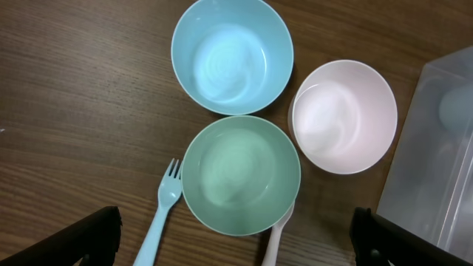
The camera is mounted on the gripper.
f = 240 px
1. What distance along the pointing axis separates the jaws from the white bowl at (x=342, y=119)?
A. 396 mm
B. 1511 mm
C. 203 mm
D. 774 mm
C
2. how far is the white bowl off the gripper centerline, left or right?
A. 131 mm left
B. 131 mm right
B
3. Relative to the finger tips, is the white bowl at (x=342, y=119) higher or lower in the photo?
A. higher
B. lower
A
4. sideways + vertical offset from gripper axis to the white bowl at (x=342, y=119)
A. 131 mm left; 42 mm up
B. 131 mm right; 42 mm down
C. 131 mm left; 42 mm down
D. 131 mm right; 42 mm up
B
